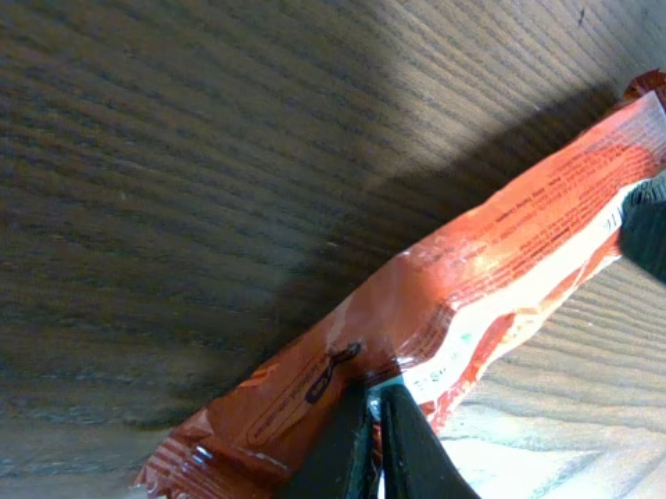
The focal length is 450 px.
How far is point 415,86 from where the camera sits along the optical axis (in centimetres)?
10.1

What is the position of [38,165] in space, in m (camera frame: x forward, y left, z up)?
(0.069, 0.043, 0.012)

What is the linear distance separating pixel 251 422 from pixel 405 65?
0.080m

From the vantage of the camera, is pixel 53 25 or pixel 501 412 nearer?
pixel 53 25

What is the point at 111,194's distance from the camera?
7.5 cm

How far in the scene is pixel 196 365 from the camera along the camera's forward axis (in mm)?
88

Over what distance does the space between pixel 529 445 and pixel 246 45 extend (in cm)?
15.9

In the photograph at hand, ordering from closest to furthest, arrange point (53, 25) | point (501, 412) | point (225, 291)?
point (53, 25), point (225, 291), point (501, 412)

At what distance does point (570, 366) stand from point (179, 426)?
0.143 m

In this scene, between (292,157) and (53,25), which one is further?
(292,157)

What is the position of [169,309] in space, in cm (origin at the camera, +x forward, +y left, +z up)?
(8.3, 2.9, -1.1)

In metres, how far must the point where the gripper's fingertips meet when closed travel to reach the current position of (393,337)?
0.017

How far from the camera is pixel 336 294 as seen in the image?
10.1cm

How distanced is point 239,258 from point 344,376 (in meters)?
0.031

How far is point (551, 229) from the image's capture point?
0.106 metres

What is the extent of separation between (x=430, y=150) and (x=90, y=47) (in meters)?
0.070

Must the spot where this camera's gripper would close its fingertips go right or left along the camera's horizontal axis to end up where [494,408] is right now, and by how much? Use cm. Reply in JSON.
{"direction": "right", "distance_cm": 4.5}

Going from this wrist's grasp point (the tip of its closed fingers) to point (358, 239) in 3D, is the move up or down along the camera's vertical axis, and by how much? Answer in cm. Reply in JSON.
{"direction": "up", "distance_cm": 3.6}

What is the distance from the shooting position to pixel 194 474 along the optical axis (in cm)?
8.2

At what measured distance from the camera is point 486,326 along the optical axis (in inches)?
3.92

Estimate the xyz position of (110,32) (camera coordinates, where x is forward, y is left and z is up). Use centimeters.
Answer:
(7.0, 3.3, 3.3)

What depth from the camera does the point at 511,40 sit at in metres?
0.113

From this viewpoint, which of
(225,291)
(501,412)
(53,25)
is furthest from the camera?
(501,412)

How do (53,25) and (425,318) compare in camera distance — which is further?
(425,318)

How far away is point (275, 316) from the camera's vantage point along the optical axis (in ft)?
0.309

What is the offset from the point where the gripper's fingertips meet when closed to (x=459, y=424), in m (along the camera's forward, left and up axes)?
(0.039, -0.031, -0.020)

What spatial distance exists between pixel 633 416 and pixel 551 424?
0.078m
